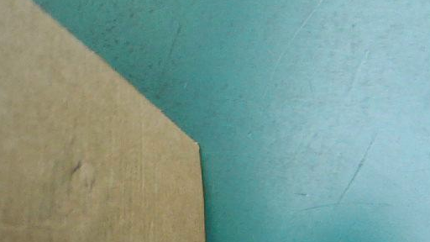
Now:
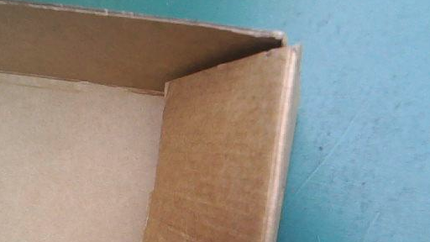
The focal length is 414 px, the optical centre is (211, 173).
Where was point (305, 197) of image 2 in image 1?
[298, 45]
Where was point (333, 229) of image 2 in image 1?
[325, 72]
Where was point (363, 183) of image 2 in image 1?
[353, 25]
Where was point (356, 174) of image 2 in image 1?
[346, 17]
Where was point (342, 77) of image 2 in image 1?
out of view
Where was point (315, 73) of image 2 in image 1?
out of view
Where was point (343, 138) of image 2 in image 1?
out of view
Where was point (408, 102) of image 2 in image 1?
out of view
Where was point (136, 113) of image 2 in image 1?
out of view
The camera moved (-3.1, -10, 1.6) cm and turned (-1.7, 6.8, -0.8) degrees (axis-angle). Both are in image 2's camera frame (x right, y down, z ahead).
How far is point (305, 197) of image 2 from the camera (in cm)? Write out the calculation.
Match in image 1: (298, 45)
Lens distortion: small
With the camera's turn undone = (298, 45) rotated by (1.7, -6.8, 0.8) degrees = (250, 35)
Shift in y = 35 - 197 = -162 px
Pixels from centre = 35 - 173 = -138 px
Depth = (focal length × move down - pixels from centre × move ahead) / shift = (414 × (-10) - (-138) × 1.6) / (-162) = (-4140 - (-220.8)) / (-162) = -3919.2 / (-162) = 24.2 cm
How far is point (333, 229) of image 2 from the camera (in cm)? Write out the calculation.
Match in image 1: (325, 72)
Lens distortion: small
With the camera's turn undone = (325, 72) rotated by (1.7, -6.8, 0.8) degrees = (276, 63)
Shift in y = 63 - 229 = -166 px
Pixels from centre = 63 - 173 = -110 px
Depth = (focal length × move down - pixels from centre × move ahead) / shift = (414 × (-10) - (-110) × 1.6) / (-166) = (-4140 - (-176)) / (-166) = -3964 / (-166) = 23.9 cm
